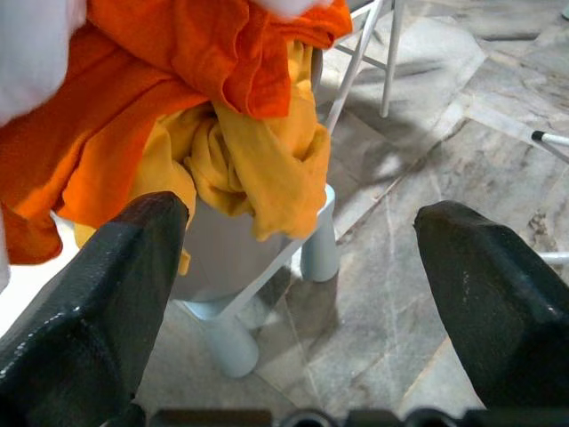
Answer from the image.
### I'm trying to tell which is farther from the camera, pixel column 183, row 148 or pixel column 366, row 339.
pixel column 366, row 339

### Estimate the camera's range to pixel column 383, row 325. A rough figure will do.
751 mm

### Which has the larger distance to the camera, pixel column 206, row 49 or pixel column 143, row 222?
pixel column 206, row 49

